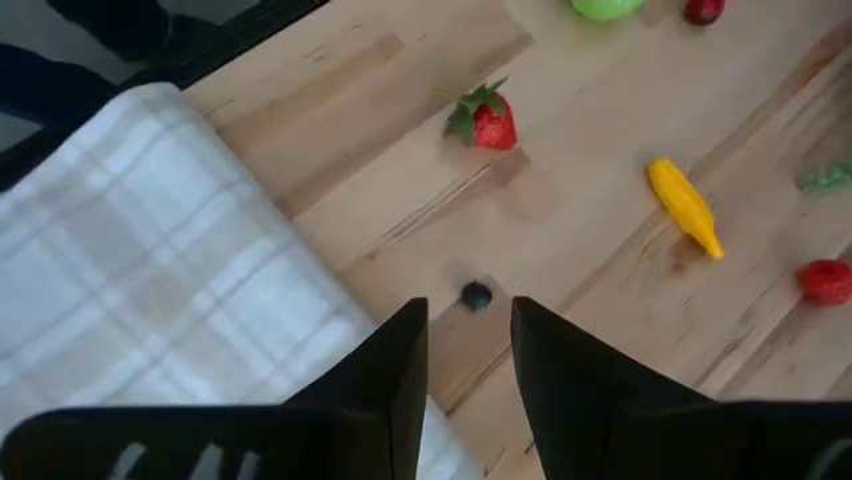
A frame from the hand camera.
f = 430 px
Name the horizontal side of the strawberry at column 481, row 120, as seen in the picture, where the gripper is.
left
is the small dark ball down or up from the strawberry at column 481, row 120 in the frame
down
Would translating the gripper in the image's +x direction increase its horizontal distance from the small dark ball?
no
